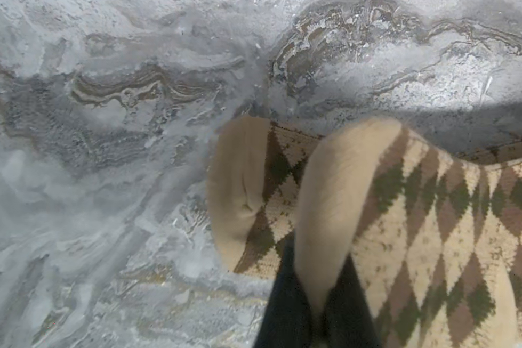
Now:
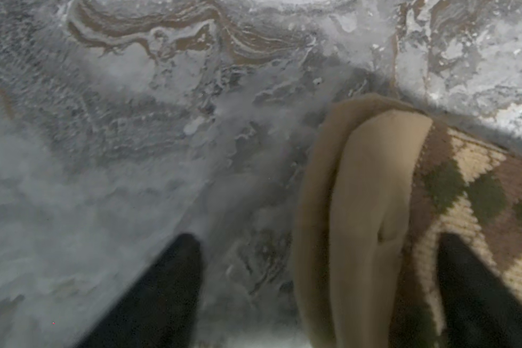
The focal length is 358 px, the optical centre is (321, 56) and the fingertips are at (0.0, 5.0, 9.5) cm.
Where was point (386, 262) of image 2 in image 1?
[250, 203]
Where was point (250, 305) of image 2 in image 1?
[188, 240]
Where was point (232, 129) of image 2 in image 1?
[173, 141]
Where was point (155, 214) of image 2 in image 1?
[129, 196]
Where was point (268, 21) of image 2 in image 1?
[193, 77]
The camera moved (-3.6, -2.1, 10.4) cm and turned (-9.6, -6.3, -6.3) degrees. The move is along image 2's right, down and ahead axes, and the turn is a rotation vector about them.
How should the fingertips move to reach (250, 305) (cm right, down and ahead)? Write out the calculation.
Same point in image 1: (188, 240)
Lens distortion: small
Corrected for the turn = (188, 240) rotated by (9.6, 6.3, 6.3) degrees = (224, 153)
Parallax in y = 153 - 305 = -152 px
Pixels from centre = 153 - 56 = 97 px
Depth = (focal length × move down - pixels from centre × move ahead) / parallax = (358 × (-2.1) - 97 × 10.4) / (-152) = (-751.8 - 1008.8) / (-152) = -1760.6 / (-152) = 11.6 cm
Right of the camera ≈ -2.3 cm
Down from the camera ≈ 7.6 cm
From the fingertips = (right, down, depth) - fingertips = (-2.3, 7.6, 11.6) - (0.0, 5.0, 9.5) = (-2.3, 2.6, 2.1) cm
Between the fingers? no
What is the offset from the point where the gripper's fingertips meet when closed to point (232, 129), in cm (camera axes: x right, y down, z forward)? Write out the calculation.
Same point in image 1: (173, 141)
Lens distortion: small
Corrected for the turn = (173, 141) rotated by (9.6, 6.3, 6.3) degrees = (215, 64)
Parallax in y = 64 - 129 = -65 px
Pixels from centre = 64 - 56 = 8 px
Depth = (focal length × move down - pixels from centre × move ahead) / parallax = (358 × (-2.1) - 8 × 10.4) / (-65) = (-751.8 - 83.2) / (-65) = -835 / (-65) = 12.8 cm
Right of the camera ≈ -3.2 cm
Down from the camera ≈ 2.4 cm
From the fingertips = (right, down, depth) - fingertips = (-3.2, 2.4, 12.8) - (0.0, 5.0, 9.5) = (-3.2, -2.6, 3.3) cm
Between the fingers? no
